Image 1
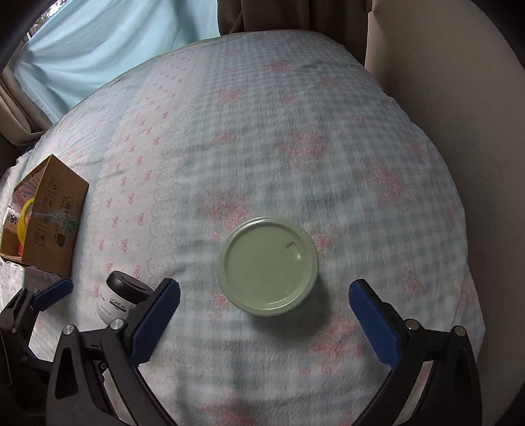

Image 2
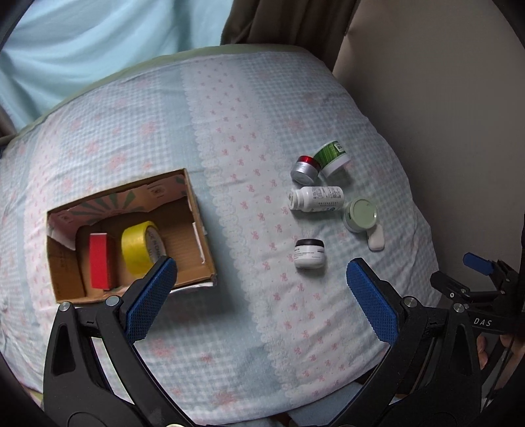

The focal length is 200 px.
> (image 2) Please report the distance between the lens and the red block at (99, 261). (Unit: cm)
The depth is 26.4cm.
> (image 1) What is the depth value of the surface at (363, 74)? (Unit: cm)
Estimated at 27.5cm.
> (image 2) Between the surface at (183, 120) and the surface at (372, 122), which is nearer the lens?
The surface at (183, 120) is nearer.
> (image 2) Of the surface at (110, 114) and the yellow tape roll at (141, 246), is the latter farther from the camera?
no
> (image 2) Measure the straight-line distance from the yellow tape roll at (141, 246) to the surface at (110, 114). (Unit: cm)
Best guess: 42.6cm.
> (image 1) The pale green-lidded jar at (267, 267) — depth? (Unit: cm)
Around 13.1cm.
